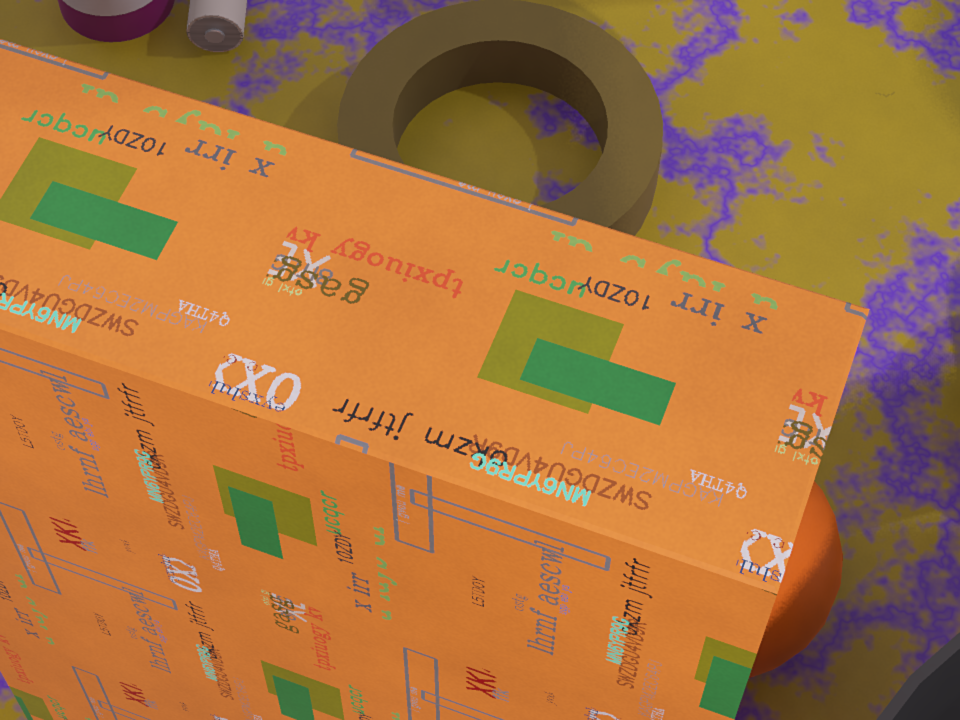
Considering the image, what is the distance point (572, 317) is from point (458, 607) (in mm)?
64

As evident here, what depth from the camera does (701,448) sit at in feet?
1.057

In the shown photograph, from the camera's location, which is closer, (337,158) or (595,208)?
(337,158)

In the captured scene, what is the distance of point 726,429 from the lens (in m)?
0.324

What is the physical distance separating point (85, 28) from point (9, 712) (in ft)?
0.879

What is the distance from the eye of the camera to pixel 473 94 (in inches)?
27.95

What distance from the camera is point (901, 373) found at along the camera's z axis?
0.649 m

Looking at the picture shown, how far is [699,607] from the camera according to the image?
32.4 cm

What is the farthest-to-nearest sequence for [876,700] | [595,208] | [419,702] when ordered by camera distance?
[595,208], [876,700], [419,702]

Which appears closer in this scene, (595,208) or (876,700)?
(876,700)

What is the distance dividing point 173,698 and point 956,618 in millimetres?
259

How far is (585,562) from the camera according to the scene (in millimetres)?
326

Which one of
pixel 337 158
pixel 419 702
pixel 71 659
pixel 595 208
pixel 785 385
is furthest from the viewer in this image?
pixel 595 208

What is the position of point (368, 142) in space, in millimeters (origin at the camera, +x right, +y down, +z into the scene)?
(-39, -76, 668)

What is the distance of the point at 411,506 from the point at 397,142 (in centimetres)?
37.7

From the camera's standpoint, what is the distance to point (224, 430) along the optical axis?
1.100 feet

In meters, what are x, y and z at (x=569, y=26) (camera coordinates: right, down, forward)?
(0.033, -0.122, 0.696)

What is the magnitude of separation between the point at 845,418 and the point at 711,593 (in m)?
0.333

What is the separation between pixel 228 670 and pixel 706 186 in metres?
0.312

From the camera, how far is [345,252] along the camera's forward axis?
34.2 centimetres

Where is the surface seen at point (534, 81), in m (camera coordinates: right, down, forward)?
(0.020, -0.103, 0.709)

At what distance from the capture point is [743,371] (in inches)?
12.99
